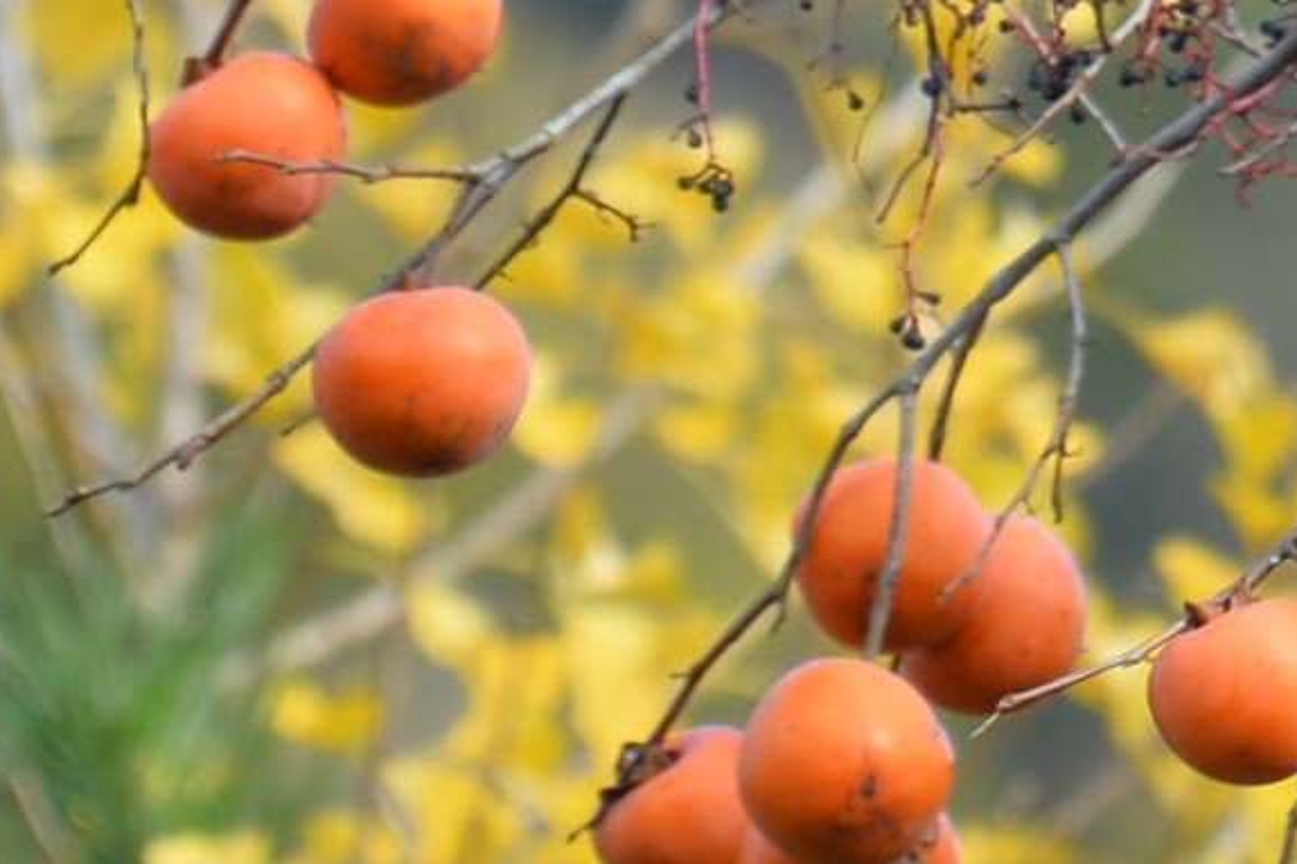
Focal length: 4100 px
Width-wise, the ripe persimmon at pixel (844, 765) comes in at 2.5 inches.
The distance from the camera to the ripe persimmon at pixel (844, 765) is 46.4 inches.
